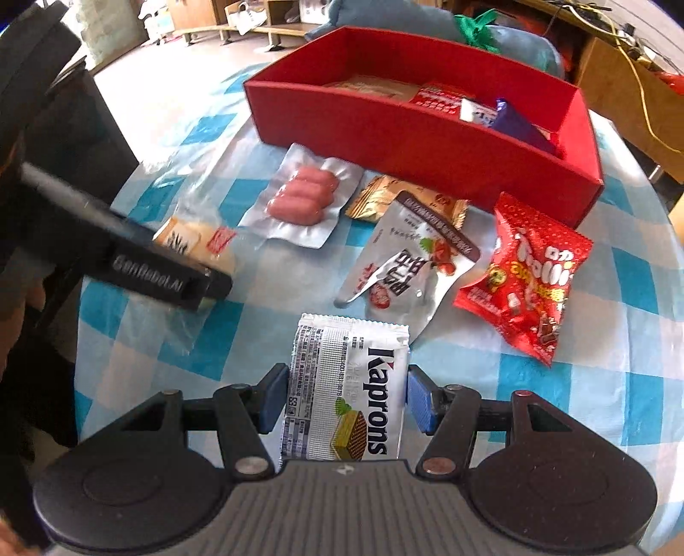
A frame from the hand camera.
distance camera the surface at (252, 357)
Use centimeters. Maybe 18 cm.
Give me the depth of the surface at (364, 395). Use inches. About 5 in from the camera.
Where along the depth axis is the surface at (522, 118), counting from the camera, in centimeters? The camera is 22 cm from the surface at (522, 118).
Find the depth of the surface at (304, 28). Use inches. Somewhere near 32 in.
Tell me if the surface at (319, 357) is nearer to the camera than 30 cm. yes
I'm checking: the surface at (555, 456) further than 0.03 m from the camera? yes
